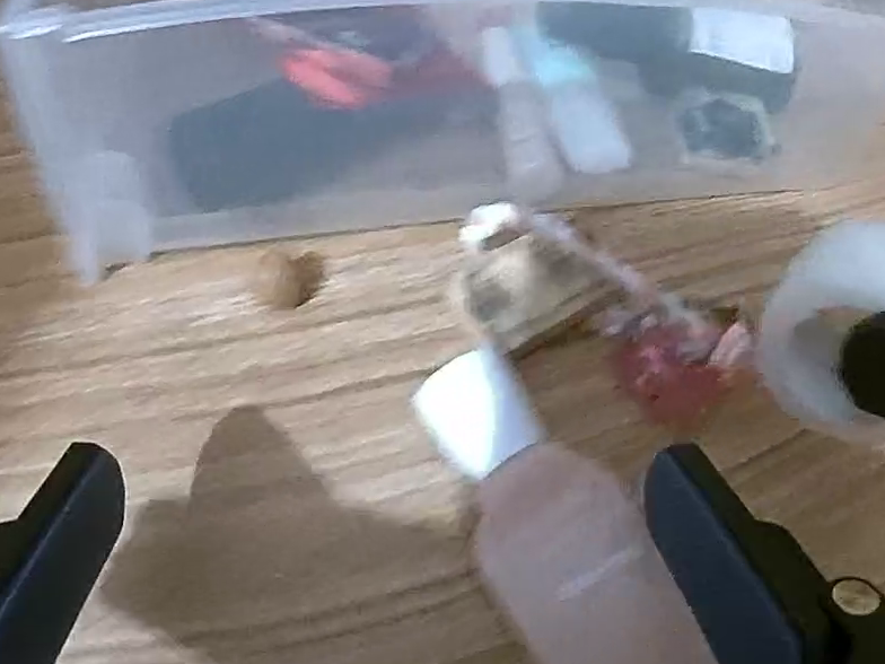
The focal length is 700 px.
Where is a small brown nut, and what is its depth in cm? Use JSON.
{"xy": [280, 278], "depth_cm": 16.6}
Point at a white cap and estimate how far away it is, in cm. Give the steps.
Pixel: (474, 410)
Opposite edges: (447, 365), (507, 459)
Apparent span = √((507 - 447)² + (459 - 365)²) = 112 px
True span ≈ 2.3 cm
Distance from the camera = focal length · true span / apparent span = 700 · 2.3 / 112 = 14.4 cm
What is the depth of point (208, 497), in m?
0.138
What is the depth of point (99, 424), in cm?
14.6
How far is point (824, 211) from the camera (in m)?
0.208
